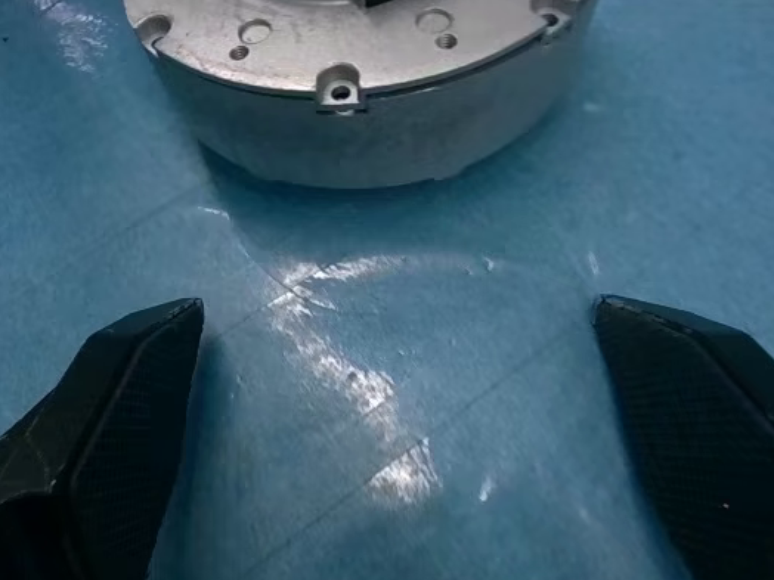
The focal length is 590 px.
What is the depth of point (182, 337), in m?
0.09
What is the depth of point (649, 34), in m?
0.13
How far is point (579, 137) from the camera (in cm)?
12.1
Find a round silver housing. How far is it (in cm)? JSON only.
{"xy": [344, 40], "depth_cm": 9.2}
